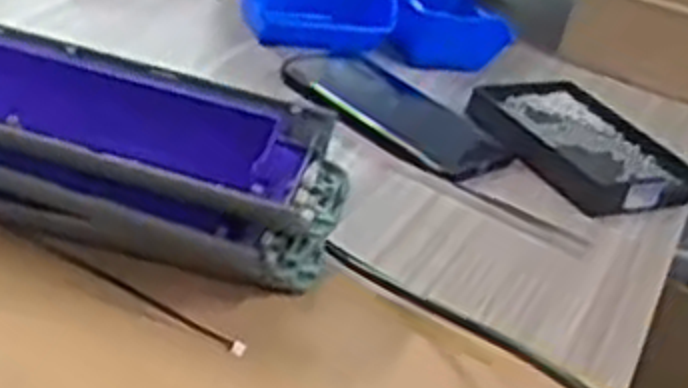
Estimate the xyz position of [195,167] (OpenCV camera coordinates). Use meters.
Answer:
(-0.071, -0.013, 0.583)

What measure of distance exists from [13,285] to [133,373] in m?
0.069

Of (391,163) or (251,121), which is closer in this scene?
(251,121)

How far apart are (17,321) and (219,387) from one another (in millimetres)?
94

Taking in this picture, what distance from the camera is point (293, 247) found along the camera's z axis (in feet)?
1.942

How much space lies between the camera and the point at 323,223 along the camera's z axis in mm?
578

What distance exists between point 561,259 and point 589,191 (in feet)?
0.295

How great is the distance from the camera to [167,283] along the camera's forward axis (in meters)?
0.602

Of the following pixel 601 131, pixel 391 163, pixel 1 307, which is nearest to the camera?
pixel 1 307

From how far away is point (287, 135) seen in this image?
2.005ft

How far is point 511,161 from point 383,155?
0.092m

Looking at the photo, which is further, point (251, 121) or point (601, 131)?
point (601, 131)

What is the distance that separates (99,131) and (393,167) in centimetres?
26.7

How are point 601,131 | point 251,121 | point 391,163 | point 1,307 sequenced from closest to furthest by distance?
point 1,307 → point 251,121 → point 391,163 → point 601,131

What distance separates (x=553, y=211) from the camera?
2.629 feet

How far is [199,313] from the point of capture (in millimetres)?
591

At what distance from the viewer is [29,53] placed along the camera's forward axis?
0.617 m

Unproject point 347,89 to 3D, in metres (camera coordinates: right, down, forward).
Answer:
(0.002, -0.075, 0.890)

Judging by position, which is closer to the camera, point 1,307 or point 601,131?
point 1,307

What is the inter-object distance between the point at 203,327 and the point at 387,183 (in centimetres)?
24.1

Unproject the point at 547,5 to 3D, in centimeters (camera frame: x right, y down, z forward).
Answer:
(17.4, -16.3, 108.6)

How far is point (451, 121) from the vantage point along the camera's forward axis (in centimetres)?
88.6

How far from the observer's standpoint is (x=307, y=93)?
0.885 meters
